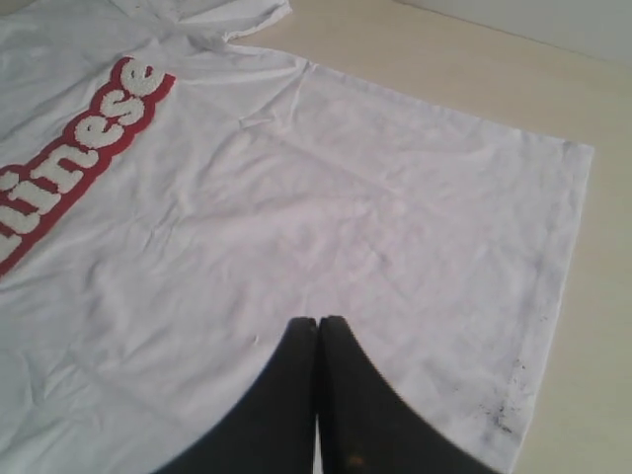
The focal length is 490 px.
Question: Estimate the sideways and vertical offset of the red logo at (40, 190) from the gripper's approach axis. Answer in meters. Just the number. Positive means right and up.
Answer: -0.240, -0.055

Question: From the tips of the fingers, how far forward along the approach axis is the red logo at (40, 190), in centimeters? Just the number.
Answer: 31.8

